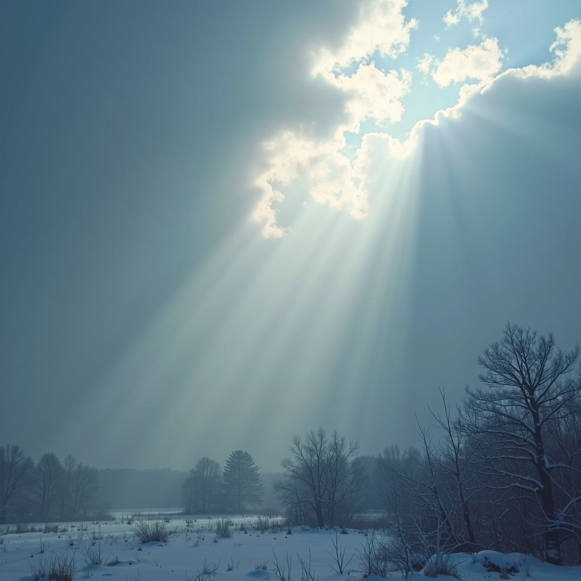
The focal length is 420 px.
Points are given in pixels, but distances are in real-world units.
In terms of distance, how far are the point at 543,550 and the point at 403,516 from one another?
5.33m

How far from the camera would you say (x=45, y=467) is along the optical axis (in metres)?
78.2

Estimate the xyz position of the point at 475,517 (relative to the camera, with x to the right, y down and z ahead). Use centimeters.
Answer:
(841, 1032, 1922)

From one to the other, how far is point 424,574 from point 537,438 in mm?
10063

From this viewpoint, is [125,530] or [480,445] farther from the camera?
[125,530]

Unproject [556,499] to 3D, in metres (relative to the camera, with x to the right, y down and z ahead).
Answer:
(12.21, 9.58, 19.41)

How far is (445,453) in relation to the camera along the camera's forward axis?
1725 centimetres

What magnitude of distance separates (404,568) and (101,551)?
11.8 meters

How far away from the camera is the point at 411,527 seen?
1659 cm

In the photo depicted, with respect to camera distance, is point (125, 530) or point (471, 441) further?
point (125, 530)

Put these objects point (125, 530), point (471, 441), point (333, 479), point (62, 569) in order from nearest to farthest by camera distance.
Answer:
point (62, 569) → point (471, 441) → point (125, 530) → point (333, 479)

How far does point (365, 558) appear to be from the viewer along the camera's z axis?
12.9m

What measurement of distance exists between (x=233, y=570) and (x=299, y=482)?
60.8 meters

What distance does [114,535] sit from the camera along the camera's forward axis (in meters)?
24.6

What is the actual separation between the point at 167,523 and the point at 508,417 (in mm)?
34693

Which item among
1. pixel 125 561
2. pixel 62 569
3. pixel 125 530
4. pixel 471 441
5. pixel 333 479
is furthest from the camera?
pixel 333 479

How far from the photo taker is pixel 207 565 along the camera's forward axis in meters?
13.4

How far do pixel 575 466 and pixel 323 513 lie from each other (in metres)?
37.6

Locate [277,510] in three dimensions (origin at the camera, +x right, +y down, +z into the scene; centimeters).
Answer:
(-228, 3921, 7550)

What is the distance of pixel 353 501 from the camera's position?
180ft

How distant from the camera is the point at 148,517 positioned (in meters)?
48.0

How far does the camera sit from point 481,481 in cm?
1966

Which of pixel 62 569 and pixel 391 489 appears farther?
pixel 391 489
